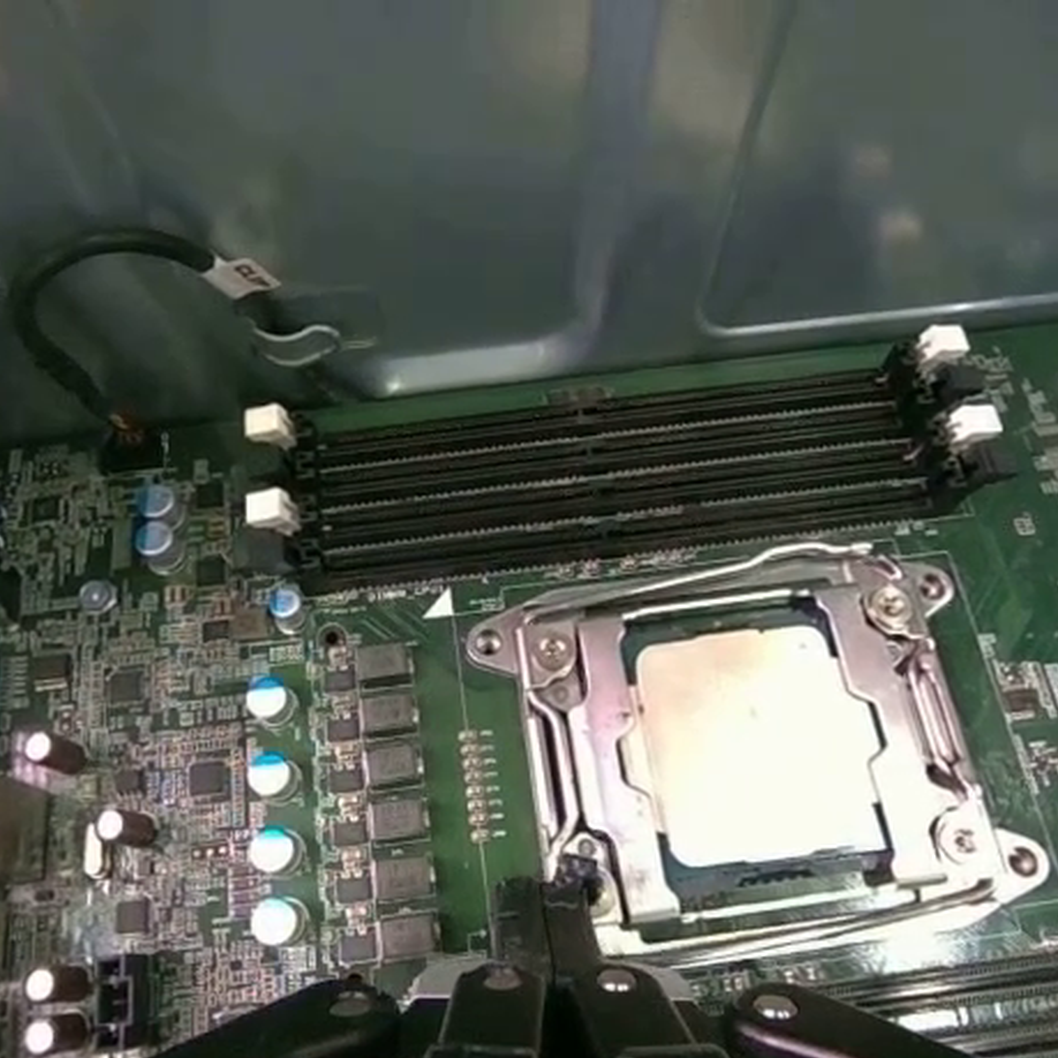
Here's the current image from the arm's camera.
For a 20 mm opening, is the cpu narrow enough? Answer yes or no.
no
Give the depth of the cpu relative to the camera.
175 mm
